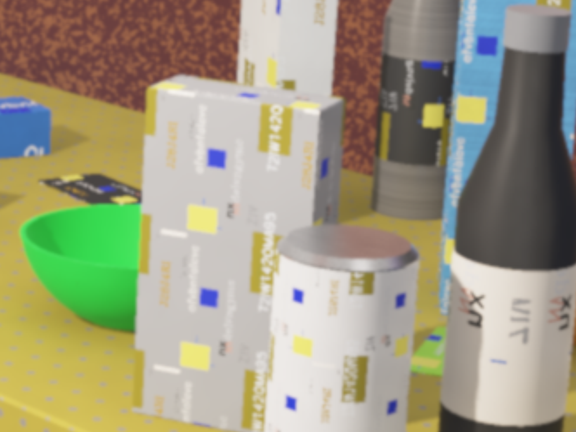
closest to cam between the point at (477, 70) and the box at pixel (222, 238)?
box at pixel (222, 238)

Tell me the distance between the camera and the can at pixel (339, 366). Answer in inches.
37.0

I need the actual distance from the box at pixel (222, 238) to the point at (432, 399), not the on-screen one. Answer in inches.
6.5

Which one's further back, the point at (179, 330) or the point at (455, 125)?
point at (455, 125)

